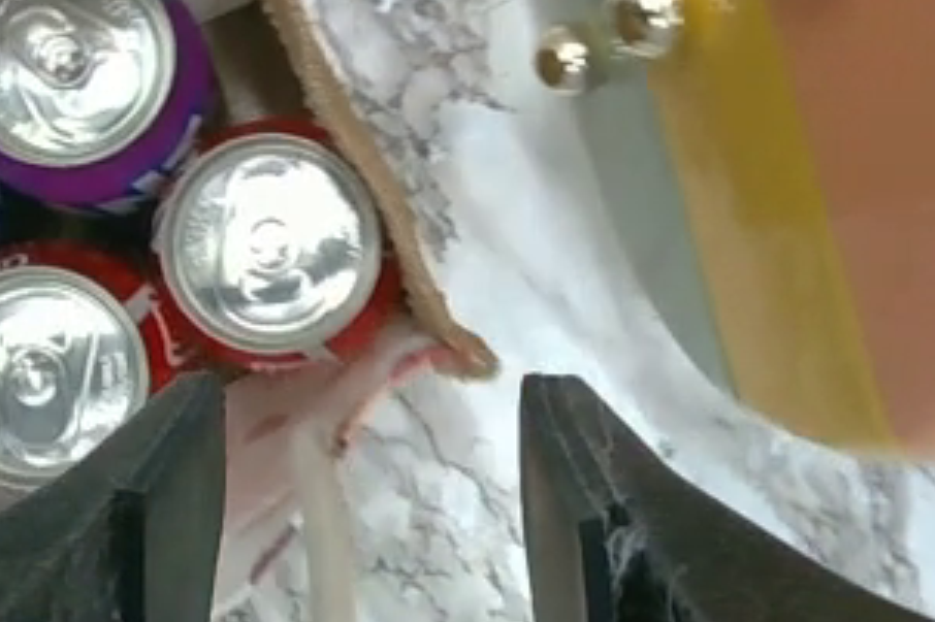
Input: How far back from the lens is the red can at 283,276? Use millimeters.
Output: ~296 millimeters
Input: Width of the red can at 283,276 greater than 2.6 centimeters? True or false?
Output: true
